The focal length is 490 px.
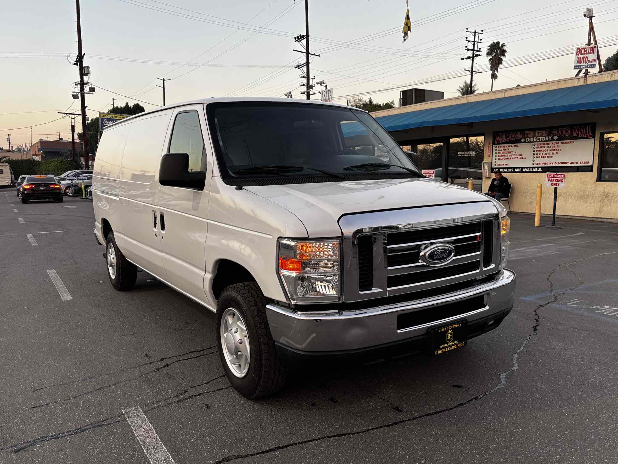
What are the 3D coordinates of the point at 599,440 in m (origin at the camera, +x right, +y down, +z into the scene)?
(1.73, 1.24, 2.92)

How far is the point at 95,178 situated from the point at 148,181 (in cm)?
268

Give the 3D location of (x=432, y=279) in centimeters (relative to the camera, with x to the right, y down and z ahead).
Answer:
(82, 31, 323)

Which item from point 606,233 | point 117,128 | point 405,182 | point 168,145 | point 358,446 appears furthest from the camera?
point 606,233

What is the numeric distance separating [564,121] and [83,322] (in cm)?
1450

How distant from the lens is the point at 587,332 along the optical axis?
4.82 metres

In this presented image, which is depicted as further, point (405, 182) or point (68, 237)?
point (68, 237)

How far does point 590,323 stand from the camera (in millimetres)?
5121

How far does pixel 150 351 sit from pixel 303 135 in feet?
7.69

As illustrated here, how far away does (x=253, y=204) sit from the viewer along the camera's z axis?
10.6 ft

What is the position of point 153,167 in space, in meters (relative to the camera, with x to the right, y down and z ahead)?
(-1.51, -0.63, 4.79)

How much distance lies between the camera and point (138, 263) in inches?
216

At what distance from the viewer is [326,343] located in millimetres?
2870

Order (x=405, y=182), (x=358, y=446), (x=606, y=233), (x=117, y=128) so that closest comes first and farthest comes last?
(x=358, y=446) → (x=405, y=182) → (x=117, y=128) → (x=606, y=233)

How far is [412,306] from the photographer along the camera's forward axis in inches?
120

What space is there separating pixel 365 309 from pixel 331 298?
0.74 ft

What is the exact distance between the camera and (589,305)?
19.0 ft

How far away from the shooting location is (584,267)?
7.80 meters

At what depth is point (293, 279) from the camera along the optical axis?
289cm

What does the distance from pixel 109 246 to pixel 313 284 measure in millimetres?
4681

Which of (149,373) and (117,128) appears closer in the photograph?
(149,373)

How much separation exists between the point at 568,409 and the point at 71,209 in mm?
21710

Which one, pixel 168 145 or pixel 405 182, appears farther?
pixel 168 145
